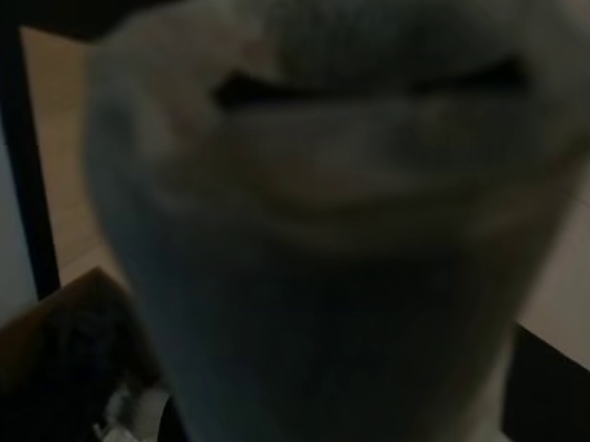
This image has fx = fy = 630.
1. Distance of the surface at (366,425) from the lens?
Approximately 8 centimeters.
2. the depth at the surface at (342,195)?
It's about 10 centimeters away.
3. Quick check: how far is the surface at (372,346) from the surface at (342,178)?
Around 3 centimeters, point to point.
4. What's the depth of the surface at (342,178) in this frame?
About 10 centimeters.
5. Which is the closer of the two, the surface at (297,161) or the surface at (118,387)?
The surface at (297,161) is closer.
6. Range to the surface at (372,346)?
Roughly 8 centimeters.
